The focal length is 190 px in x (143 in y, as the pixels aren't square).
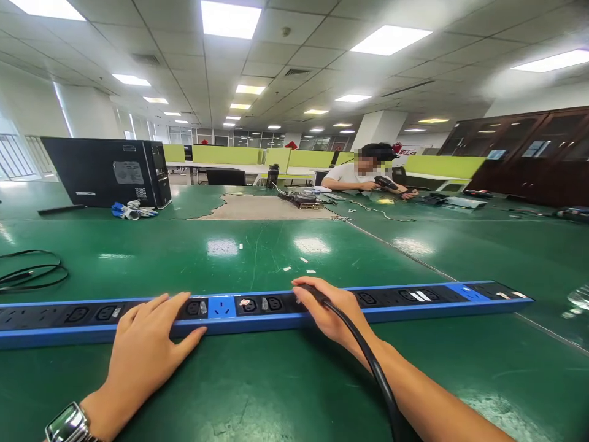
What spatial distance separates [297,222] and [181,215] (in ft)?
1.65

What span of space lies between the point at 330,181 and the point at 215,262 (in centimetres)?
145.2

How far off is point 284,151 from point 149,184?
2557 millimetres

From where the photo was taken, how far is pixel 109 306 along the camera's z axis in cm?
22.4

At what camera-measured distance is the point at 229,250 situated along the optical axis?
52.2 centimetres

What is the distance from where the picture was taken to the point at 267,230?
71.3 centimetres

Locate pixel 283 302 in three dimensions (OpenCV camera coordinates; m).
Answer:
(-0.019, 0.180, 0.325)

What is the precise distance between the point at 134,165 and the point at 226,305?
812 mm

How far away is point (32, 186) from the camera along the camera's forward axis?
3080mm

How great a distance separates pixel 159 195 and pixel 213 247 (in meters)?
0.50

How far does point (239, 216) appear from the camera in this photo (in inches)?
32.85

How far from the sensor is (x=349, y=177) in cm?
188.6

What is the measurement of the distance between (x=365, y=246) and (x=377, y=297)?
342 mm

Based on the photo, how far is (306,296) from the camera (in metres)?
0.30

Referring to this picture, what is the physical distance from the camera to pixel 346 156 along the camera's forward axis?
16.490ft

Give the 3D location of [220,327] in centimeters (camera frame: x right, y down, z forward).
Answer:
(-10.7, 21.1, 26.2)

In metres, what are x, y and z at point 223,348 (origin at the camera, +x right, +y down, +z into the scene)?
(-0.100, 0.248, 0.259)

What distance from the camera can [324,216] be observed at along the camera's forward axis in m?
0.98
